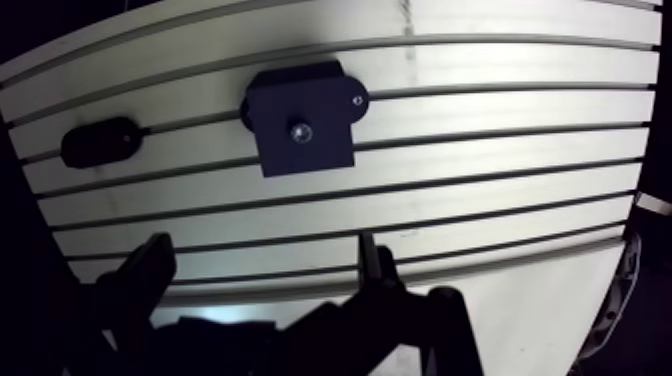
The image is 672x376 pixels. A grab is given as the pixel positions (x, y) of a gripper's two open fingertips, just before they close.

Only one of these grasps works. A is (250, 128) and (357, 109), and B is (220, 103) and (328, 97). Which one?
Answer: A

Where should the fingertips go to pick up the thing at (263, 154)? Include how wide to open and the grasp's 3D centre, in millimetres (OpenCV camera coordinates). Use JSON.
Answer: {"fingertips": [[249, 126], [359, 112]], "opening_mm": 90, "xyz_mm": [-23, -64, 305]}

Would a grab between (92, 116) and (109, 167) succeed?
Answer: Yes

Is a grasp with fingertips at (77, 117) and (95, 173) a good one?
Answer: Yes

